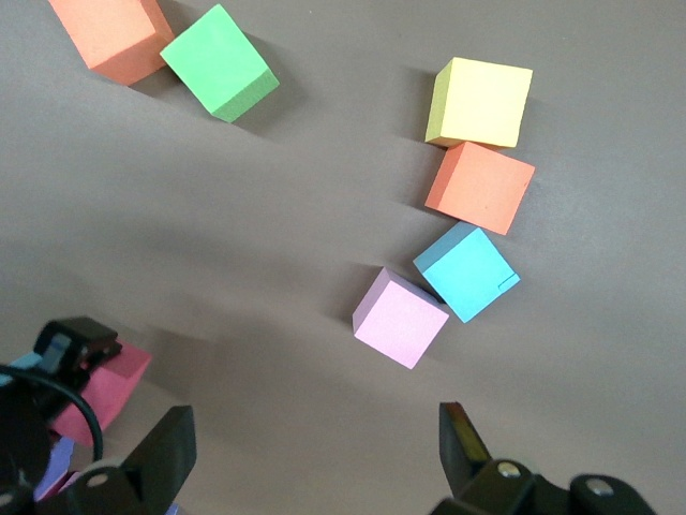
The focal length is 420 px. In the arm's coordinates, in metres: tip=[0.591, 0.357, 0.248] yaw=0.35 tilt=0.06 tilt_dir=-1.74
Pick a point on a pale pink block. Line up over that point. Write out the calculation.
Pale pink block: pixel (401, 319)
Spot straight below the gripper: (339, 276)
Error right in the picture ≈ 0.054 m
Error up in the picture ≈ -0.024 m
Picture right, in the arm's axes = (cos(yaw), sin(yaw)) = (cos(0.35), sin(0.35)) = (0.939, 0.343)
Picture up, in the arm's axes = (-sin(yaw), cos(yaw)) = (-0.343, 0.939)
Move = error right * picture right + error up * picture up = 0.054 * (0.939, 0.343) + (-0.024) * (-0.343, 0.939) = (0.059, -0.004) m
Goal = tip + move = (0.591, 0.357) + (0.059, -0.004) = (0.650, 0.353) m
Distance to move = sqrt(0.059^2 + (-0.004)^2) = 0.059 m
Already lined up (within 0.02 m)? 0.059 >= 0.02, so no
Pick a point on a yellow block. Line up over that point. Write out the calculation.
Yellow block: pixel (479, 103)
Spot straight below the gripper: (339, 276)
Error right in the picture ≈ 0.114 m
Error up in the picture ≈ 0.151 m
Picture right, in the arm's axes = (cos(yaw), sin(yaw)) = (cos(0.35), sin(0.35)) = (0.939, 0.343)
Picture up, in the arm's axes = (-sin(yaw), cos(yaw)) = (-0.343, 0.939)
Move = error right * picture right + error up * picture up = 0.114 * (0.939, 0.343) + 0.151 * (-0.343, 0.939) = (0.055, 0.181) m
Goal = tip + move = (0.591, 0.357) + (0.055, 0.181) = (0.646, 0.538) m
Distance to move = sqrt(0.055^2 + 0.181^2) = 0.189 m
Already lined up (within 0.02 m)? 0.189 >= 0.02, so no
